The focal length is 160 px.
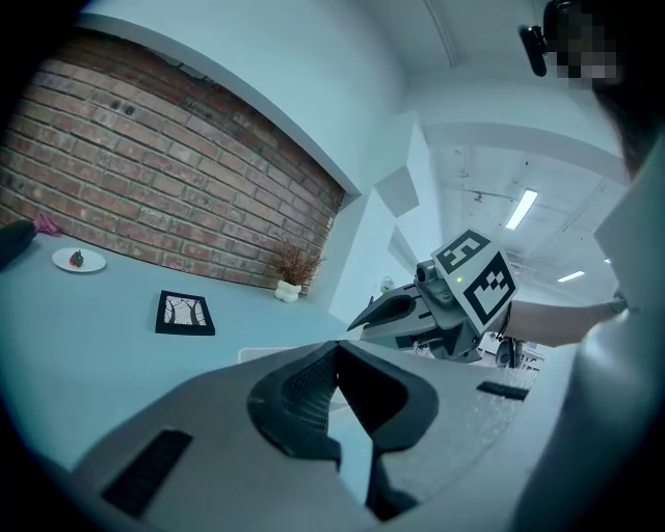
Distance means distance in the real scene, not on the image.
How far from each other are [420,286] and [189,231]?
67.9cm

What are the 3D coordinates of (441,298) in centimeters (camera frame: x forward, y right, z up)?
(14.0, 10.8, -3.5)

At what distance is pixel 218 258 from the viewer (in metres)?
0.53

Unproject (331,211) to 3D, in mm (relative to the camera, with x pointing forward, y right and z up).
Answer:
(912, -10, 318)

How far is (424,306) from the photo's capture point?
0.16 metres

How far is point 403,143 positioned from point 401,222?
69.8cm

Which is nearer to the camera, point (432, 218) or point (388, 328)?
point (388, 328)

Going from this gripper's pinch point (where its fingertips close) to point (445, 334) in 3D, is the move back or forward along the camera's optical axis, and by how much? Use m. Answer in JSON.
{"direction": "forward", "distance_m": 0.031}

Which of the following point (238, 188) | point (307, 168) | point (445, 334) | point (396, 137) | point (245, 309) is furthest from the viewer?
point (396, 137)

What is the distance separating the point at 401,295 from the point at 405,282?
8.259 feet

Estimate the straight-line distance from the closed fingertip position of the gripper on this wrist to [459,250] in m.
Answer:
0.15

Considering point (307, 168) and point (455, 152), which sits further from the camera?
point (455, 152)

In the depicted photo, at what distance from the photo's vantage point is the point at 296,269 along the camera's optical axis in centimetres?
61.8

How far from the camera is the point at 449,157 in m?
1.71

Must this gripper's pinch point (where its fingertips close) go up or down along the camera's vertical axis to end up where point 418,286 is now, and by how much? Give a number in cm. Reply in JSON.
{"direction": "up", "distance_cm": 2.5}

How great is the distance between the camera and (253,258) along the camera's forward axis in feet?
2.10

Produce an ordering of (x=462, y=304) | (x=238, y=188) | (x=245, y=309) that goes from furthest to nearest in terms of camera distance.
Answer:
1. (x=238, y=188)
2. (x=245, y=309)
3. (x=462, y=304)

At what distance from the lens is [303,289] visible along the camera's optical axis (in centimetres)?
90.0

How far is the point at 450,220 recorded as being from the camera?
10.053 feet

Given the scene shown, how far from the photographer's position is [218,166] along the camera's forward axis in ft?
1.45

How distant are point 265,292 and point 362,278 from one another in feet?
1.86

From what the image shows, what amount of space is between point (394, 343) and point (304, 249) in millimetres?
739

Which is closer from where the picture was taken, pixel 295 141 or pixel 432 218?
pixel 295 141

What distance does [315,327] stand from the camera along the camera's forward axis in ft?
1.70

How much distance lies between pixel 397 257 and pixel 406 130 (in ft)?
4.69

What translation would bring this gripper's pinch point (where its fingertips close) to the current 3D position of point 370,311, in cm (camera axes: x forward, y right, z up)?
(9.2, 4.1, -0.9)

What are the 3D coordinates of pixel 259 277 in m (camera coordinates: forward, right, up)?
(0.683, -0.342, -0.062)
